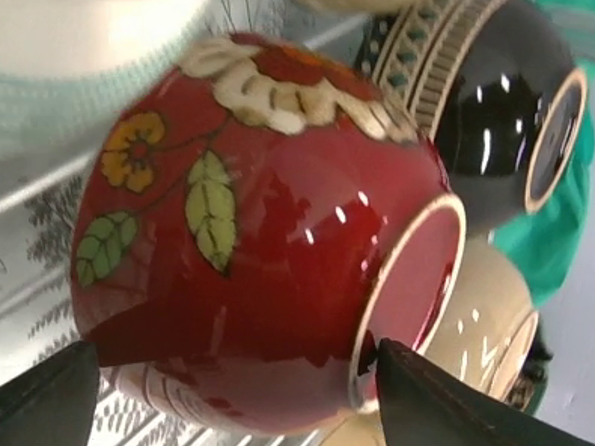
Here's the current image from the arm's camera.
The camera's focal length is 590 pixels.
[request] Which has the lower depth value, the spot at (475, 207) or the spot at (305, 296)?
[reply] The spot at (305, 296)
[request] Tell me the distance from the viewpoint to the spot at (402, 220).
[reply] 5.0 inches
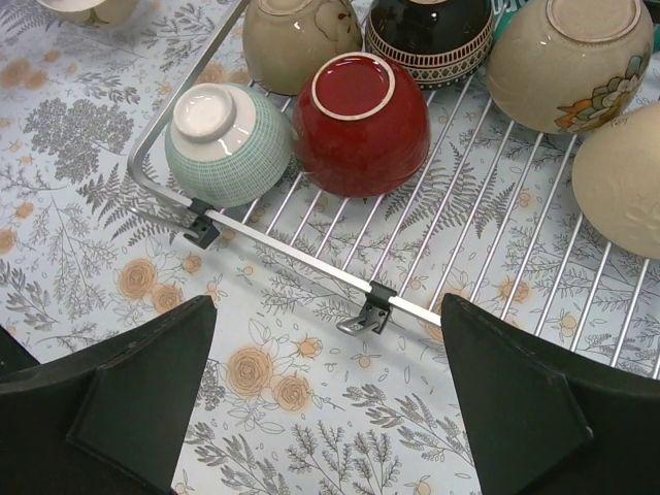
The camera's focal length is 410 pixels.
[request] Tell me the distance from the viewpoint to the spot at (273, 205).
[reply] 15.2 inches
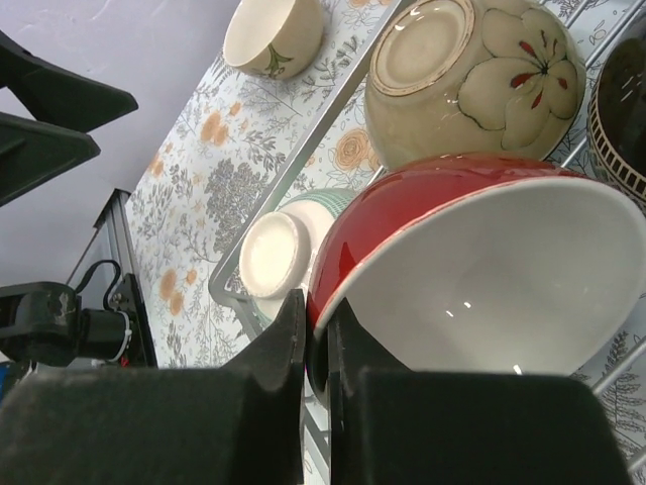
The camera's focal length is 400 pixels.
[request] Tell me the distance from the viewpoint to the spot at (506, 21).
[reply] 6.4 inches
